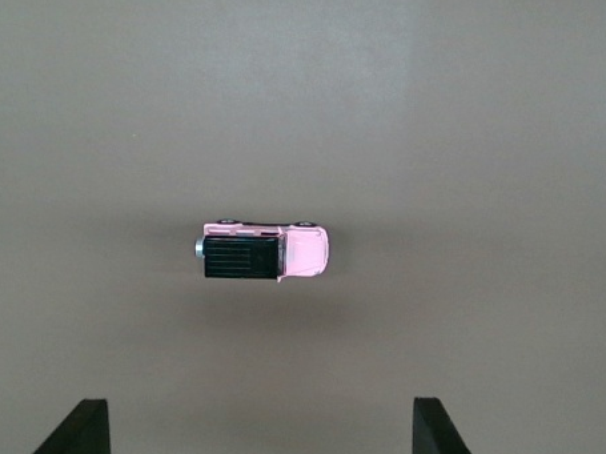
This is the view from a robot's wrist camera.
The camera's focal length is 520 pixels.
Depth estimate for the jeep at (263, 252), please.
49.3 centimetres
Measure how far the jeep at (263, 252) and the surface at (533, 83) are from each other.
31.9 centimetres
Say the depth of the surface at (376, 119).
52.0 centimetres
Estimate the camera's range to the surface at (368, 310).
55.9 centimetres
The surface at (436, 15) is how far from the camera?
50.2 centimetres
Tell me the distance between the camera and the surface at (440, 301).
55.9 centimetres
